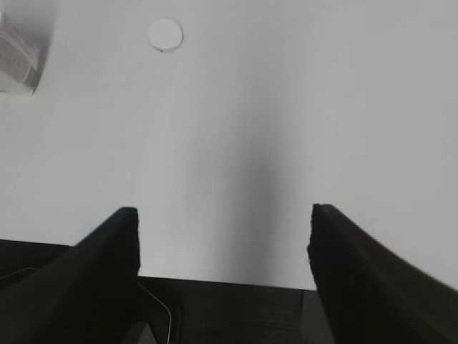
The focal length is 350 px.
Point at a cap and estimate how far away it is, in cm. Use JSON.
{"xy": [165, 34], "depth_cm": 40.6}
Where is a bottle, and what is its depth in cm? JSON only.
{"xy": [16, 60], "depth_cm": 33.6}
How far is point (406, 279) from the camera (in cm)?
7.6
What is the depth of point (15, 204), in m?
0.363
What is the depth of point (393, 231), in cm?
38.7
